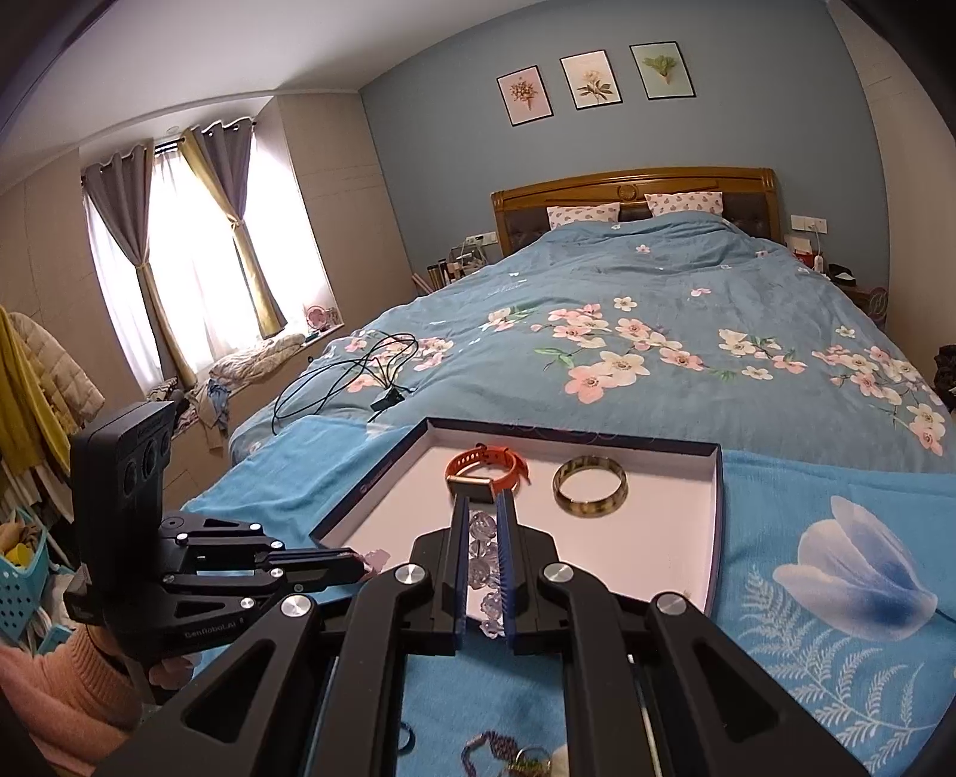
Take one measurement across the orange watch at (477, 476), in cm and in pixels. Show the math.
True span ≈ 6.6 cm
Edges: (453, 493), (514, 453)
Apparent span = √((514 - 453)² + (493 - 453)²) = 73 px
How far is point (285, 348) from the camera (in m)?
2.092
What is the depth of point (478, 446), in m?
0.347
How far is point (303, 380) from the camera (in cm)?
101.1
